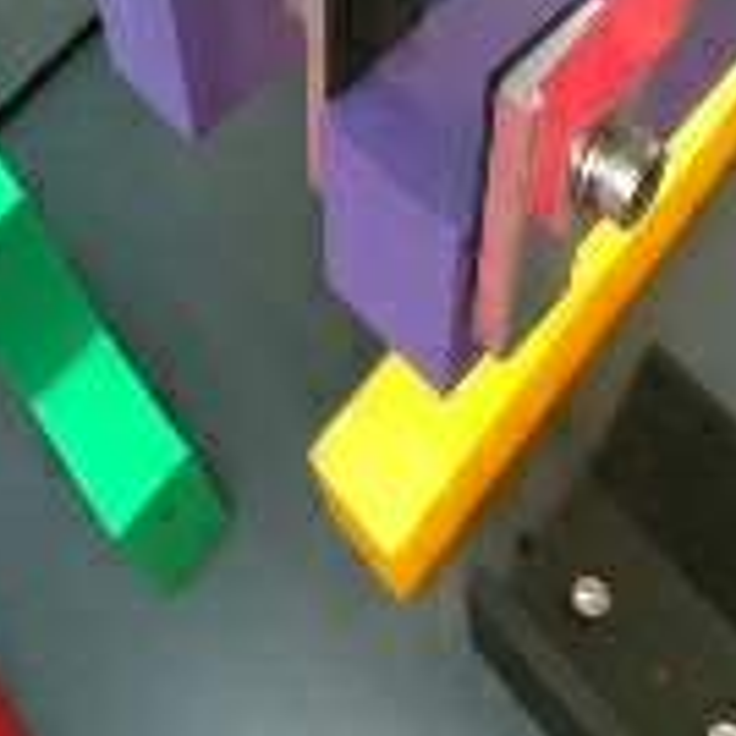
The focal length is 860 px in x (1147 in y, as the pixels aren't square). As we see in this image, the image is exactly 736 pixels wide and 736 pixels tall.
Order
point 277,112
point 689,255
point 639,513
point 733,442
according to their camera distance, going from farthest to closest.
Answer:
1. point 277,112
2. point 689,255
3. point 639,513
4. point 733,442

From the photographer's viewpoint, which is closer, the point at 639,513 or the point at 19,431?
the point at 639,513

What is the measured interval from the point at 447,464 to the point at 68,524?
145 millimetres

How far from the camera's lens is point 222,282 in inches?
13.51

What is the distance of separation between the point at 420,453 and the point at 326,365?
6.9 centimetres

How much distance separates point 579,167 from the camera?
0.116 metres

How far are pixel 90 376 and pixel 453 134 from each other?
0.175 metres

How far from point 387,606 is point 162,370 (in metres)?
0.114

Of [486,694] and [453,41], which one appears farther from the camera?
[486,694]

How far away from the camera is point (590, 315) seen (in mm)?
289

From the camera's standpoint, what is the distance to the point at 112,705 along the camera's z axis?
11.32 inches

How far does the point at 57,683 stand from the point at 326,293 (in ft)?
0.470

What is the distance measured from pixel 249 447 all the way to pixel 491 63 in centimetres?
18.5

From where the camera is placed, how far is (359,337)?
0.326 m

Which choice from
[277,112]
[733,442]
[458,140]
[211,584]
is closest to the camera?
[458,140]

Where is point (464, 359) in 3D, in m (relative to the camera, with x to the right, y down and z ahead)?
(0.017, -0.001, 0.154)

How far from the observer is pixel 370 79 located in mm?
152

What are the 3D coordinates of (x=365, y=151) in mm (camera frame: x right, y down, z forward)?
(0, -27, 144)

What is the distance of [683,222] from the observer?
32.3 centimetres

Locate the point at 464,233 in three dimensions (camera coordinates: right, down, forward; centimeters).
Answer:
(1.5, -1.6, 13.6)

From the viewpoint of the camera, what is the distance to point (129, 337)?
1.117 ft

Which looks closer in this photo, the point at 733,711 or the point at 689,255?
the point at 733,711

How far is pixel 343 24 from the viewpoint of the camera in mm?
148
